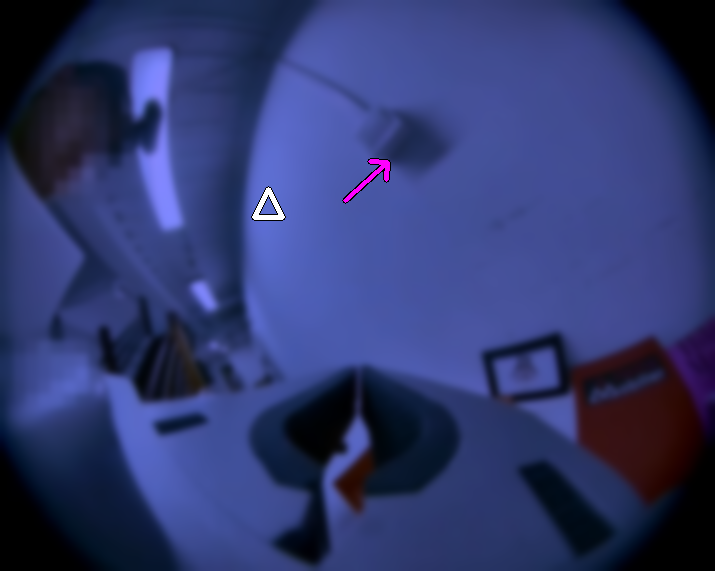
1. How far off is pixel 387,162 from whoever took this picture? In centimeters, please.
30.4
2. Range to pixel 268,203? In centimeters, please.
76.4
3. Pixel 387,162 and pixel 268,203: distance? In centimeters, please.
71.2
